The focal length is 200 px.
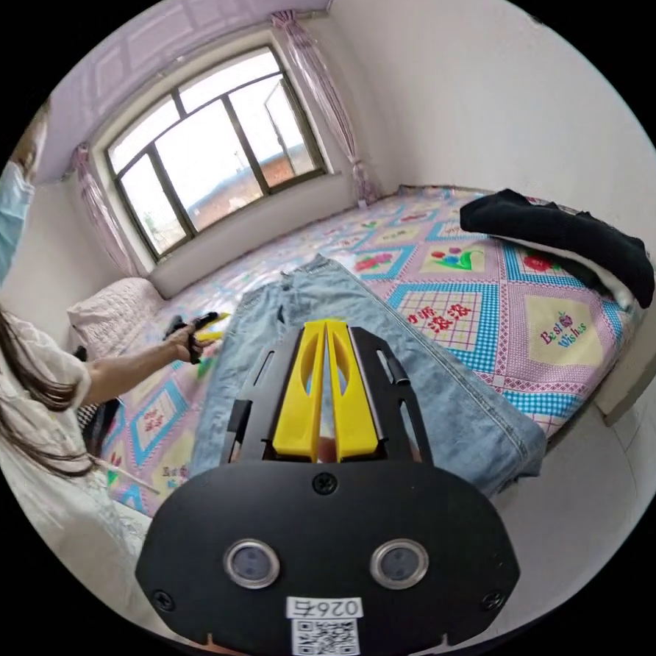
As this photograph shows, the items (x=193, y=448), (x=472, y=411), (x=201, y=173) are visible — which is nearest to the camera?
(x=472, y=411)

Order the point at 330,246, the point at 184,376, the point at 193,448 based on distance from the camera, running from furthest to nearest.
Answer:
the point at 330,246 → the point at 184,376 → the point at 193,448

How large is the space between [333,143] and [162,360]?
2127mm

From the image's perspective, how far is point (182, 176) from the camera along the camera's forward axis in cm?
146.3

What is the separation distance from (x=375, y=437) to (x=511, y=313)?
42.2 centimetres

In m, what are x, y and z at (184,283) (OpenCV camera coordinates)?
(-1.621, -0.498, 1.974)

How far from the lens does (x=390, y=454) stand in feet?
0.184

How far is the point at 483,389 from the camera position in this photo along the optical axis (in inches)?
9.21

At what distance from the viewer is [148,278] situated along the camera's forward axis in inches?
72.47

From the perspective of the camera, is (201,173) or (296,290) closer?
(296,290)

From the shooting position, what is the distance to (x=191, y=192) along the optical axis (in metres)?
1.595

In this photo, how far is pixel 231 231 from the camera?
1.797 metres

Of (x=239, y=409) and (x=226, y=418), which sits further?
(x=226, y=418)

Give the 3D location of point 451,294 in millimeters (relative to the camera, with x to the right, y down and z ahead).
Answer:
(277, -75, 411)

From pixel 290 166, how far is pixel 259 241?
842 millimetres

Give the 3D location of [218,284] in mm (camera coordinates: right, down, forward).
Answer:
(-802, -311, 1359)

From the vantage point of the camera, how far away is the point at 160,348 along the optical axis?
0.396 metres

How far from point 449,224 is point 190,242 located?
7.497 feet

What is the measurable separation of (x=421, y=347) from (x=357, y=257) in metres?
0.535

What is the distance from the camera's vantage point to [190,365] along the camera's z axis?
1.982 ft

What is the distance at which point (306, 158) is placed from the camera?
165.6cm

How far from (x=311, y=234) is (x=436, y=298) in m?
1.246

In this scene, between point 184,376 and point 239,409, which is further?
point 184,376
